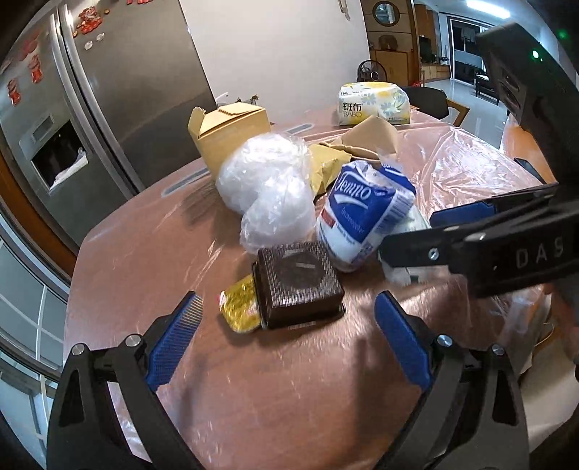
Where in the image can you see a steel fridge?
(109, 90)

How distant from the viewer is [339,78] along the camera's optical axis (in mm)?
1779

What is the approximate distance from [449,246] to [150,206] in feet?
1.143

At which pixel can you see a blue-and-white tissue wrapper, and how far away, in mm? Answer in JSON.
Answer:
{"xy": [362, 213], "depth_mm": 127}

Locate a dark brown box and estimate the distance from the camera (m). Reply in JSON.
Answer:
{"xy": [298, 284], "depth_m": 0.126}

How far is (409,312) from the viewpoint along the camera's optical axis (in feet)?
0.408

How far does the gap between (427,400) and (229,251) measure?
18.1 cm

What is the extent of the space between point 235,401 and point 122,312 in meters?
0.150

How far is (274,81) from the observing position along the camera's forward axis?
1.481 meters

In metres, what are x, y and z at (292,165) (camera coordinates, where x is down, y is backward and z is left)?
(-0.055, -0.166, -0.004)

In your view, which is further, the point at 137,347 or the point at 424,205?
the point at 424,205

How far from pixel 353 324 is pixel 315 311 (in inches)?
1.13

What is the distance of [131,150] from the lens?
0.653m

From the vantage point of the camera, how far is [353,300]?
0.141m

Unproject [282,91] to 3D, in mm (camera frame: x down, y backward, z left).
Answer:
(-1218, -1574, 43)

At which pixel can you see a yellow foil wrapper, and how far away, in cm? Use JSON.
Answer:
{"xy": [239, 304], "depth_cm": 14.1}

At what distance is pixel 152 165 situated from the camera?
0.745m

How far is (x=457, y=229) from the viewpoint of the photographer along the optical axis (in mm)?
68

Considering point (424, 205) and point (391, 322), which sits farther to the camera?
point (424, 205)

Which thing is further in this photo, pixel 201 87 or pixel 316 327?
pixel 201 87

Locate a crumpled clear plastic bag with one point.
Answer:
(268, 188)

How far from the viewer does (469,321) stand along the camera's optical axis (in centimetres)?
10.5
